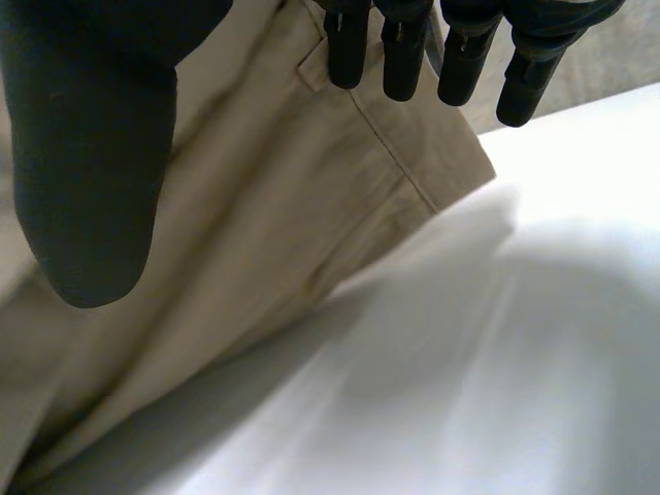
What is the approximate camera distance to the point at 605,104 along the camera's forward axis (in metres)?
0.456

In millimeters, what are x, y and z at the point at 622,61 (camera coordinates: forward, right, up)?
(469, 345, 213)

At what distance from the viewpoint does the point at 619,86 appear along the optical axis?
0.481 m

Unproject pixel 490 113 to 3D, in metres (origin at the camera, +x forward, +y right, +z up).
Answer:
(0.572, 0.232, 0.184)

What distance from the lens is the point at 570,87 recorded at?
1.665 feet

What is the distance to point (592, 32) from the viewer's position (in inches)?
18.52

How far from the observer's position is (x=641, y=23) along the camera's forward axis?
44.6 cm

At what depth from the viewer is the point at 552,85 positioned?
1.699ft

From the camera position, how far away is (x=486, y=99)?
0.567 meters

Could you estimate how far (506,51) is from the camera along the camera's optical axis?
525mm

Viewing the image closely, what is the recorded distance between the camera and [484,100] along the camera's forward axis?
1.868 feet
